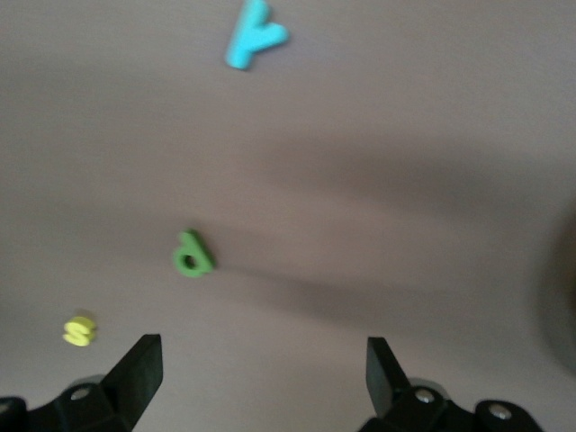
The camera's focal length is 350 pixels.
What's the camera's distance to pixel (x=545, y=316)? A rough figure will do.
Approx. 23 centimeters.
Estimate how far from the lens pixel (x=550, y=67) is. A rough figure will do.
Approx. 17 centimeters.
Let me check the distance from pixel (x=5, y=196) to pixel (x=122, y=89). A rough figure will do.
Approx. 13 centimeters.
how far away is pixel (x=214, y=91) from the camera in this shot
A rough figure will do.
Approx. 20 centimeters.
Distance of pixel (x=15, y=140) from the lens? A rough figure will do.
Approx. 23 centimeters.
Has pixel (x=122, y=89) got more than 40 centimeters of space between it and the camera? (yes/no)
No.
